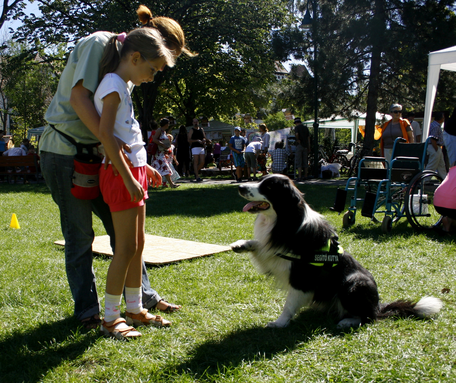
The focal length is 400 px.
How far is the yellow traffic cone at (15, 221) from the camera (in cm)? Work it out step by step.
Endpoints: (13, 213), (18, 228)
Physical span ≈ 26.5 cm
Span in the image = √((18 − 13)² + (228 − 213)²) = 16 px
Distance from the camera = focal length × physical span ÷ span in the image = 400 × 26.5 ÷ 16 = 662.5 cm
